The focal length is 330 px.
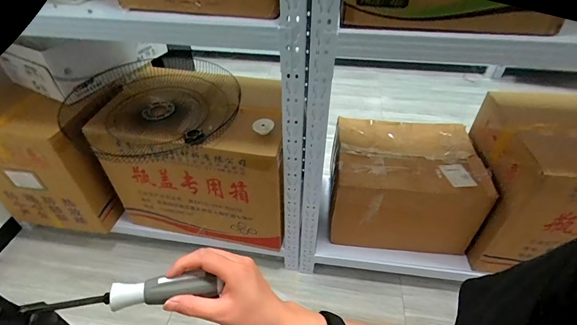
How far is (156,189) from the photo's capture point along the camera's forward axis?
1109 mm

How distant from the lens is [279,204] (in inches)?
40.45

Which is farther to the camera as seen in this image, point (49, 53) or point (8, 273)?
point (8, 273)

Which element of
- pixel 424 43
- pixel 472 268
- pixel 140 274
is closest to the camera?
pixel 424 43

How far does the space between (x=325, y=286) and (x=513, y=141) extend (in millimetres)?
776

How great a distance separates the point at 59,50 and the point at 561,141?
153.0 centimetres

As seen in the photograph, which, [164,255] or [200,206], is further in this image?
[164,255]

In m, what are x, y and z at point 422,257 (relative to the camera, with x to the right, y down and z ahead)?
(0.468, 0.333, 1.148)

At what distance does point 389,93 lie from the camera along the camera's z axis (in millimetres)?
2165

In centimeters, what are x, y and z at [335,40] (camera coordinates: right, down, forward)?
(9.7, -25.2, 67.7)

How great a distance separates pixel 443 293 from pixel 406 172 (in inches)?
20.25

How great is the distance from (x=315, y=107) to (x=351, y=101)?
1.426 metres

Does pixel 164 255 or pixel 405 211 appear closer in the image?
pixel 405 211

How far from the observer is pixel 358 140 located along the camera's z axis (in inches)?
46.91

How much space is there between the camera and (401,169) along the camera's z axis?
3.381 feet

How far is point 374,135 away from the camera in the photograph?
1.169 meters

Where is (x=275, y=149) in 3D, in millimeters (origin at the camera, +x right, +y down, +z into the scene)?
(-36, -34, 889)

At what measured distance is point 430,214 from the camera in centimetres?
104.9

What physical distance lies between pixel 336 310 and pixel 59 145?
1.038 metres

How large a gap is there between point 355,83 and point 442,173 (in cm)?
136.9

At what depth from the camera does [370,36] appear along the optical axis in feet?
2.041

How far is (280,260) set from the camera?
130.6 cm

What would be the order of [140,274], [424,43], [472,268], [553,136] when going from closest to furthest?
1. [424,43]
2. [553,136]
3. [472,268]
4. [140,274]
